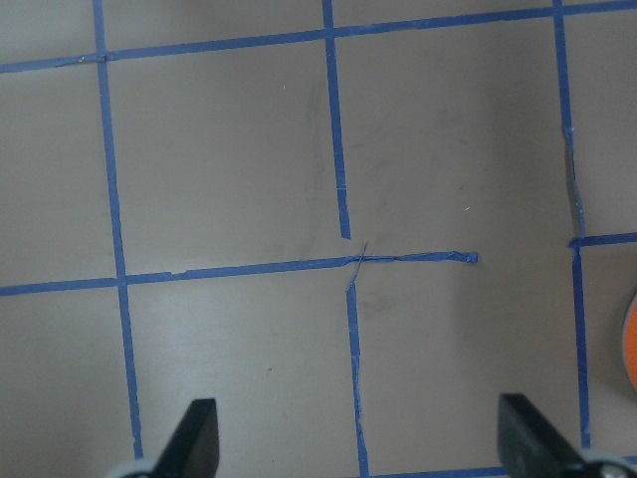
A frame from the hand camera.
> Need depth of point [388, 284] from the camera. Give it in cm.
around 48.8 centimetres
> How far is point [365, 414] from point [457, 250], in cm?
around 19.9 centimetres
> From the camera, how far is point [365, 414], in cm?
around 49.0 centimetres
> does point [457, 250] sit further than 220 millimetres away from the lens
yes
